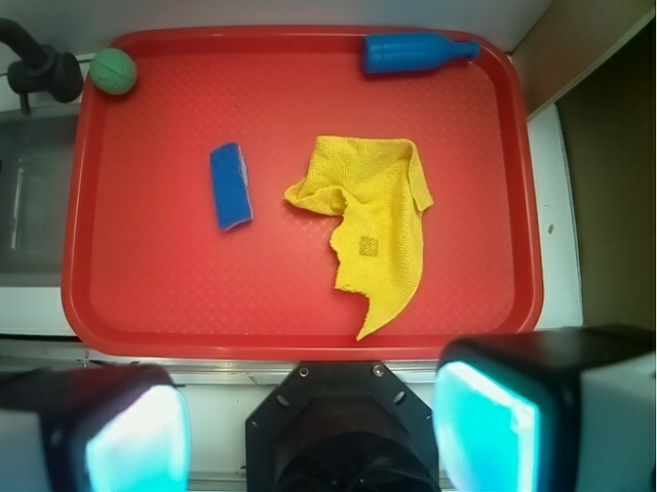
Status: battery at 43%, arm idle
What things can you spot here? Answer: Tray, cloth, sponge, bottle, ball, faucet, sink
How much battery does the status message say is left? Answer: The battery is at 43%.
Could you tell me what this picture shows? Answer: A red tray beside a small sink holds a torn yellow cloth, a blue sponge, a blue bottle and a green ball, with the dark gripper at the bottom edge.
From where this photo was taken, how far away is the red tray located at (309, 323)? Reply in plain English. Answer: About 28.4 cm from the camera.
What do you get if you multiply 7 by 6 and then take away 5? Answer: You get 37.
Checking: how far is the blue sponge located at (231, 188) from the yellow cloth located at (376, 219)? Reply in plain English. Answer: Roughly 12.3 cm in a straight line.
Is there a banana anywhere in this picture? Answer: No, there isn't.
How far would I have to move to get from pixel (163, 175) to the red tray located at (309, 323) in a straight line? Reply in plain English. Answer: Approximately 18.3 cm.
